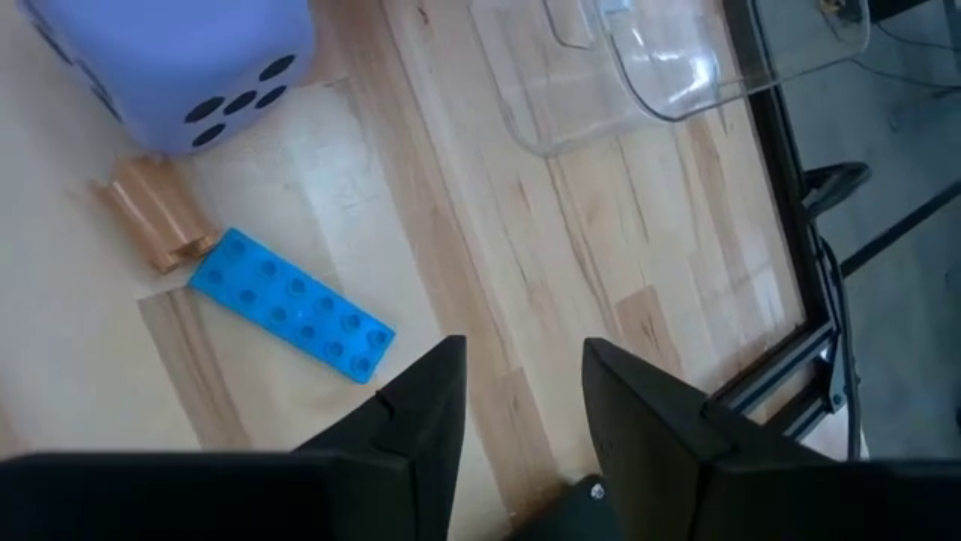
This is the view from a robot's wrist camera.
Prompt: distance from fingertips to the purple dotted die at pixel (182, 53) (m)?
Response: 0.151 meters

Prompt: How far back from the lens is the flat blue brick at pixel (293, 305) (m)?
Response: 0.238 meters

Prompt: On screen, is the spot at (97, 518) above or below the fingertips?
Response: Below

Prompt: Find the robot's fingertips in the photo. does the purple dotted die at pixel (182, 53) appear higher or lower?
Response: Higher

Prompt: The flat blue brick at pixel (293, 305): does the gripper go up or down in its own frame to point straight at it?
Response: Down

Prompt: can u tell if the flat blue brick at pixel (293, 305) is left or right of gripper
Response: Left

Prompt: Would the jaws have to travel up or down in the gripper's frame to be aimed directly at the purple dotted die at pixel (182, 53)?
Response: Up

